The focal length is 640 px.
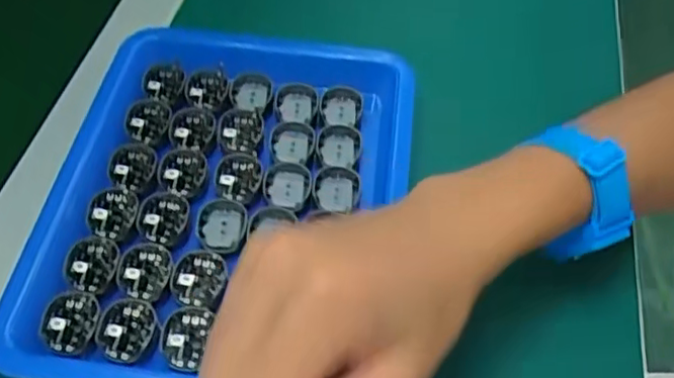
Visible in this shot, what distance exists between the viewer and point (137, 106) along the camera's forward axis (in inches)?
14.18

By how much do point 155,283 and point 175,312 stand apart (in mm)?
19

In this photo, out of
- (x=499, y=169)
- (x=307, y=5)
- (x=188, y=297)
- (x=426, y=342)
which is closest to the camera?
(x=426, y=342)

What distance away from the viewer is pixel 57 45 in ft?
1.740

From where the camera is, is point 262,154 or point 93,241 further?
point 262,154

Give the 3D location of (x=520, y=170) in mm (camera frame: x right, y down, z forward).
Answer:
(76, -8, 266)

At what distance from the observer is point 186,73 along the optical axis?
37.5 centimetres

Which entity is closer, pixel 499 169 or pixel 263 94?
pixel 499 169

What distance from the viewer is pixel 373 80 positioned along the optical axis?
0.377m

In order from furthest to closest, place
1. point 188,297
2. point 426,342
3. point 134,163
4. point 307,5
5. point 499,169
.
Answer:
point 307,5 → point 134,163 → point 188,297 → point 499,169 → point 426,342

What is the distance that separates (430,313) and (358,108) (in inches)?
7.34

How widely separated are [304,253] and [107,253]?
149 mm

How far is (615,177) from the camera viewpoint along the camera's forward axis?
272 mm

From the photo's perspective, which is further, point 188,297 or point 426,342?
point 188,297

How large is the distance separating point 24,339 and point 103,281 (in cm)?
4.2

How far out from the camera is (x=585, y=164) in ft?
0.881

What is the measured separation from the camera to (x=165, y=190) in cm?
33.1

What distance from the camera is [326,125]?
1.176 ft

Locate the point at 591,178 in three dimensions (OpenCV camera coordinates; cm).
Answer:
(10.6, -0.4, 26.5)

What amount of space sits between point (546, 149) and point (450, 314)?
0.323 feet

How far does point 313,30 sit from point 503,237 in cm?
21.5

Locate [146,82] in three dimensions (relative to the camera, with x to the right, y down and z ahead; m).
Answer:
(-0.112, -0.063, 0.375)

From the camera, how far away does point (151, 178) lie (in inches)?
13.20
